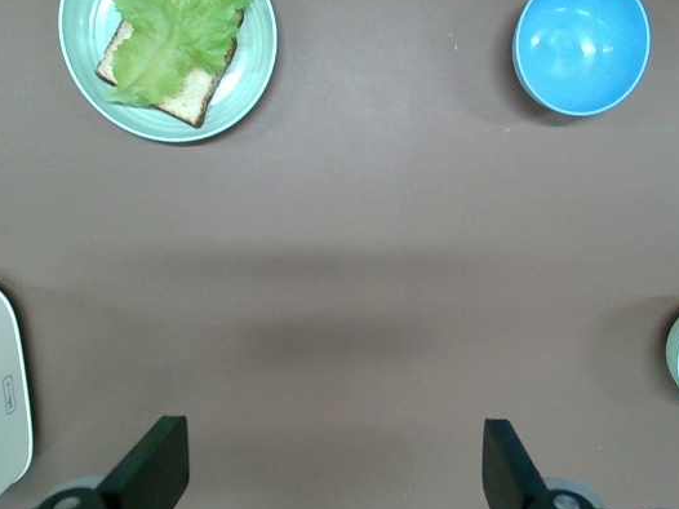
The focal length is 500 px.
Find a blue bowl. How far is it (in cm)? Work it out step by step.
Position in the image: (581, 34)
Opposite edges: (520, 17), (645, 67)
Size in the image = √((645 − 520)² + (67 − 17)²) = 135 px
Physical size ≈ 13.1 cm
Depth = focal length × physical size ÷ size in the image = 500 × 13.1 ÷ 135 = 48.5 cm
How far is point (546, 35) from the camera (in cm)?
50.8
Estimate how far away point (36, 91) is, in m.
0.482
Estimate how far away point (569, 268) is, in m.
0.559
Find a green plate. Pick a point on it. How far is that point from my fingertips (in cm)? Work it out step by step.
Where the fingertips would meet: pixel (337, 430), depth ≈ 16.4 cm
Green plate: pixel (88, 16), depth ≈ 46.5 cm
Forward = object depth − fingertip depth = 46.5 − 16.4 = 30.1 cm
Right of the fingertips ≈ -25.3 cm
Down from the fingertips ≈ -27.3 cm
Distance = √(forward² + right² + down²) = √(30.1² + (-25.3)² + (-27.3)²) = 47.9 cm
